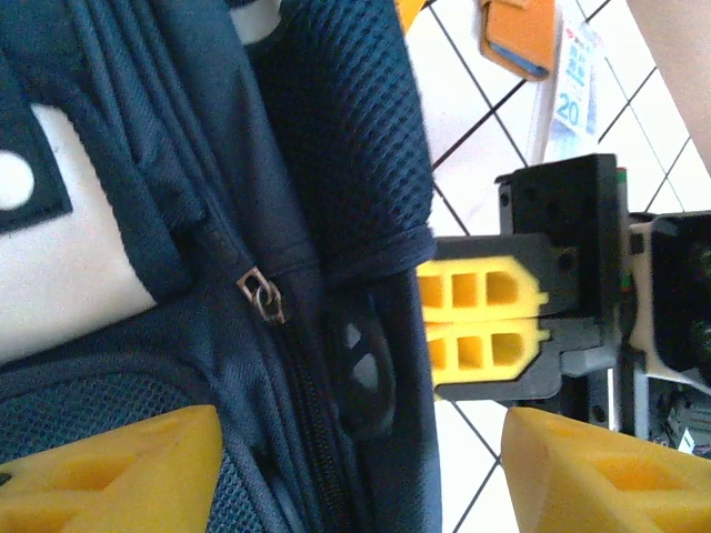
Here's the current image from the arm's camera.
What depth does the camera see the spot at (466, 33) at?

about 14.4 in

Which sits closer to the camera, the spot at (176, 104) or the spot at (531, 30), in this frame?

the spot at (176, 104)

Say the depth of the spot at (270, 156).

about 4.4 in

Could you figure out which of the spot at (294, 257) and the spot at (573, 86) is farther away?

the spot at (573, 86)

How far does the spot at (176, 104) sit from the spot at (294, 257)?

about 2.1 in

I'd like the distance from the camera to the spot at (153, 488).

about 2.5 in

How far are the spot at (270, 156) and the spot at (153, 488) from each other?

about 3.0 in

